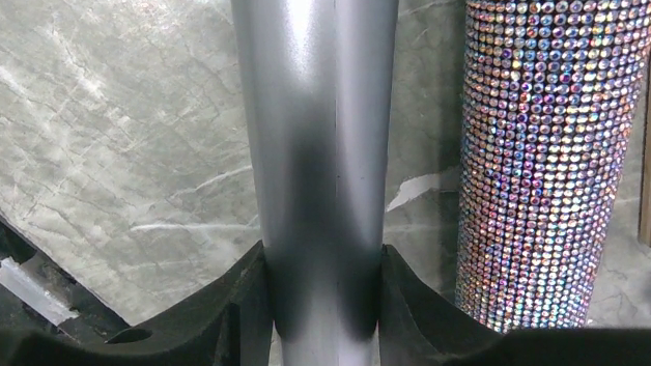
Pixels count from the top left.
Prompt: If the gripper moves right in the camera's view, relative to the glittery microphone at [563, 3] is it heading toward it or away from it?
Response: Toward it

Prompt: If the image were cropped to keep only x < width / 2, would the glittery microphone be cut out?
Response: Yes

